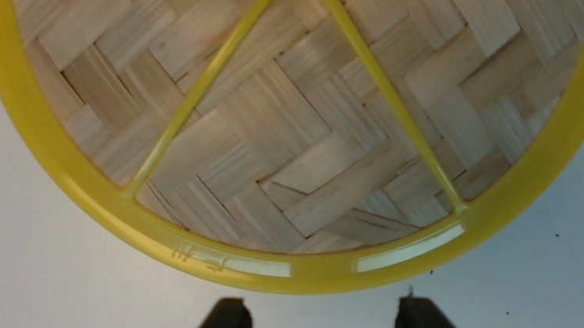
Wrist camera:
Operator: How far is the spot at pixel (573, 13) from where the picture was taken? (in centimetres)
Robot: ~23.4 cm
Operator: Give me the range from the camera to the spot at pixel (464, 256). (in centimetres)
Robot: ~25.5 cm
Operator: From the camera, how far is the spot at pixel (491, 171)? (in centimetres)
Robot: ~23.5 cm
